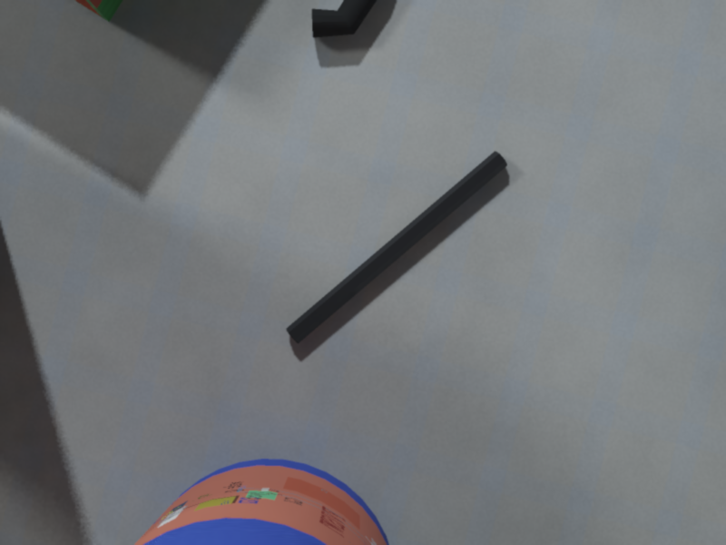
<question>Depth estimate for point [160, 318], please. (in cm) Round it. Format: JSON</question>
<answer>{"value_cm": 35}</answer>
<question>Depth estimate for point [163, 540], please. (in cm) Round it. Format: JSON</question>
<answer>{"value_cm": 25}</answer>
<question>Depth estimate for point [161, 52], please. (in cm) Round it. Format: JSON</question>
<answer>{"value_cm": 35}</answer>
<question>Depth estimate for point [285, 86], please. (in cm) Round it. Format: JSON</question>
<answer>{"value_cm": 35}</answer>
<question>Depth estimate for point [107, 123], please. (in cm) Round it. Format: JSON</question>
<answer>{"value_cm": 35}</answer>
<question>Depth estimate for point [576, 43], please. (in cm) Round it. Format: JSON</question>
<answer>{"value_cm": 35}</answer>
